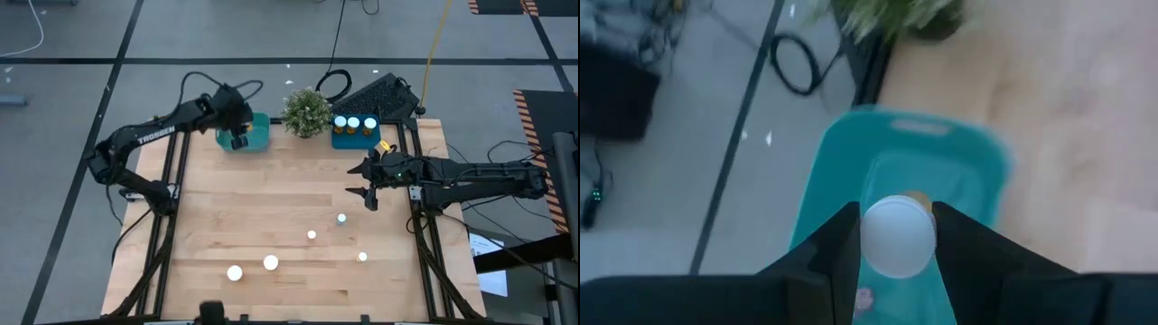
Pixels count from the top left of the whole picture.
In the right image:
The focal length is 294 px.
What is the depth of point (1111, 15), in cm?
24.6
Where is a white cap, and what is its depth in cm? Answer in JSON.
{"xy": [895, 236], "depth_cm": 9.3}
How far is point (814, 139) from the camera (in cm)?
135.5
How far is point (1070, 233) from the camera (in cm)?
22.7
